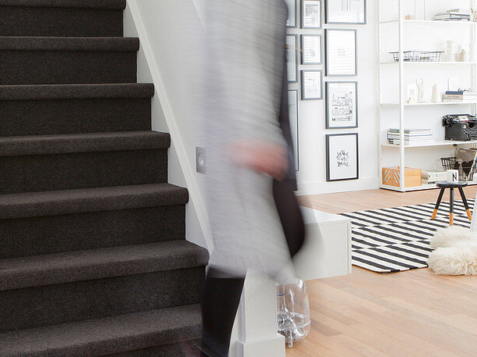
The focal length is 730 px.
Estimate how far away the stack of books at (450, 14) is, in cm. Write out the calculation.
Edges: (434, 15), (470, 14)
True size ≈ 38.3 cm
Size in the image = √((470 − 434)² + (15 − 14)²) = 36 px
Distance = focal length × true size ÷ size in the image = 730 × 38.3 ÷ 36 = 776.6 cm
